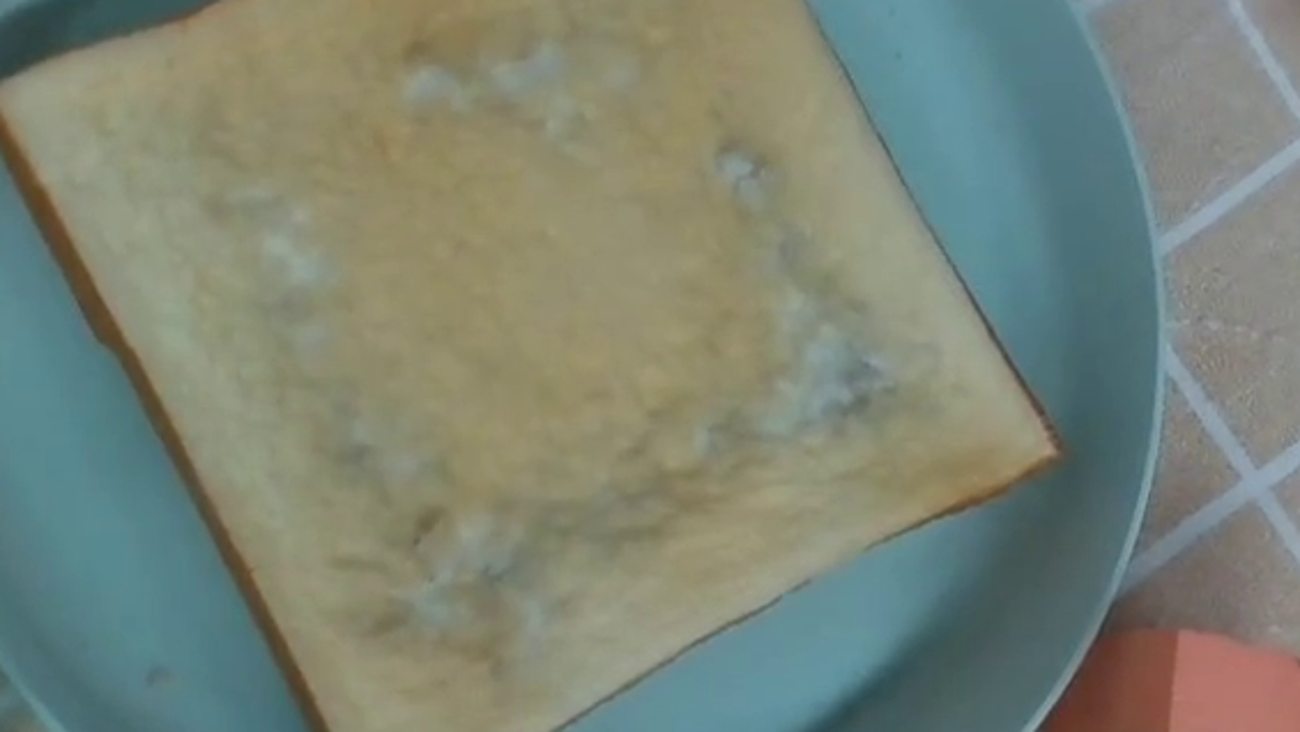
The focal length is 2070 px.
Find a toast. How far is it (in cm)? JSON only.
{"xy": [539, 321], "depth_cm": 29.0}
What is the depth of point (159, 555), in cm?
28.7
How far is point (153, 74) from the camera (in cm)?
28.4
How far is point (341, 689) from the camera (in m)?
0.273
